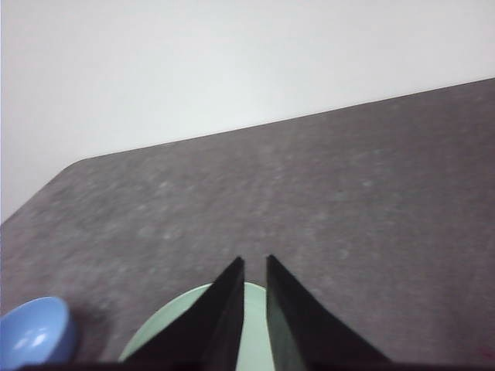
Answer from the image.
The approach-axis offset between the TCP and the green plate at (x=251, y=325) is 194 millimetres.
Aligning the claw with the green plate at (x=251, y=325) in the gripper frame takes 3 millimetres left and 208 millimetres down.
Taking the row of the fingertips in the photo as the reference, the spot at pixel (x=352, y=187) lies above it.
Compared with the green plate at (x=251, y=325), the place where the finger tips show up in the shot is higher.
